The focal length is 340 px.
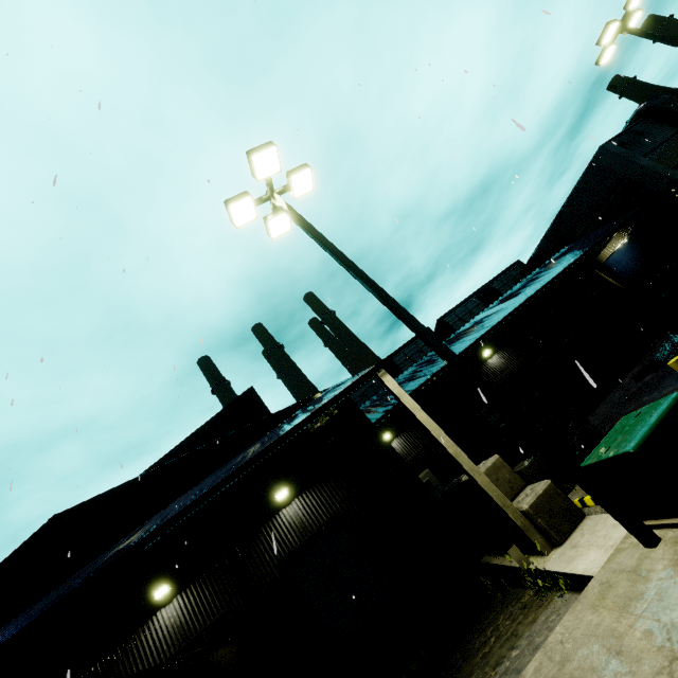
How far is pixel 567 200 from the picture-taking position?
26516mm

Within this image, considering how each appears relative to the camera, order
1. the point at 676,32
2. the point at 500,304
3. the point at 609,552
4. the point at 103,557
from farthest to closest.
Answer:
the point at 676,32
the point at 500,304
the point at 103,557
the point at 609,552

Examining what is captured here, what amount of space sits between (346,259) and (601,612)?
681cm

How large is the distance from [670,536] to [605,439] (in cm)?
148

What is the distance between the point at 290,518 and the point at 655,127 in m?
34.7

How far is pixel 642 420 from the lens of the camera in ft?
16.4

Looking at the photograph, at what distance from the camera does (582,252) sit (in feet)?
66.3

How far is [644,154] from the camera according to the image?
22.6 meters

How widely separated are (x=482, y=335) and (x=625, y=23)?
45.2 ft

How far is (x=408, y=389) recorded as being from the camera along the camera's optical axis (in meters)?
16.6

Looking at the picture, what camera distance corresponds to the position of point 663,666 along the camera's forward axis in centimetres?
313

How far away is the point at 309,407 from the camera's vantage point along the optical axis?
1204 cm

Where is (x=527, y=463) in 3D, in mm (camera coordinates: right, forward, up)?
(5235, 9438, -3465)

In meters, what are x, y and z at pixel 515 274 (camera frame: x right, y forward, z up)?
(16.16, 31.06, 5.87)

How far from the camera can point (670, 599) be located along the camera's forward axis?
3.68 m

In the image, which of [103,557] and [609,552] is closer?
[609,552]

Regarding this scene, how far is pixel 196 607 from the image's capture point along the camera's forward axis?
1173cm

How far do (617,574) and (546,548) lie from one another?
305 centimetres

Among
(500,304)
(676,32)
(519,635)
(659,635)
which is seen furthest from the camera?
(676,32)

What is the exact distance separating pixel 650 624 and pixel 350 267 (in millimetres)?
6592

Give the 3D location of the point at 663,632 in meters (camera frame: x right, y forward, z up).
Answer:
(3.27, 3.41, -2.96)

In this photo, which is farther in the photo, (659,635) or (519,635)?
(519,635)

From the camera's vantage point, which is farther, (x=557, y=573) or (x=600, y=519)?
(x=600, y=519)
